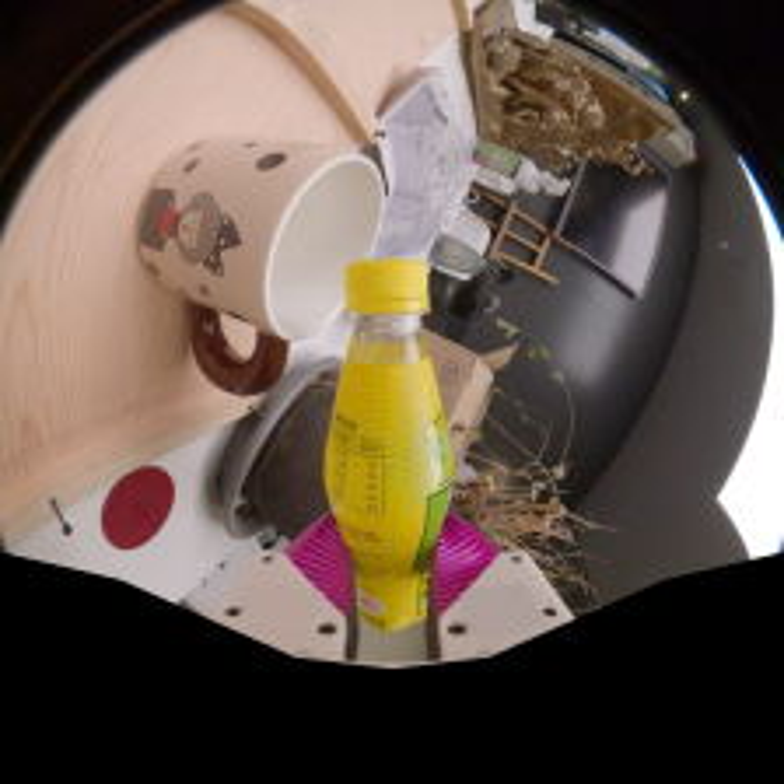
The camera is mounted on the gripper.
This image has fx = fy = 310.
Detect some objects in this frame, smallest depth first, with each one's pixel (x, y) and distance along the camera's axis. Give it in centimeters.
- white mug: [260, 229]; 7.7 cm
- cardboard box: [463, 376]; 62.5 cm
- wooden stool: [509, 208]; 187.5 cm

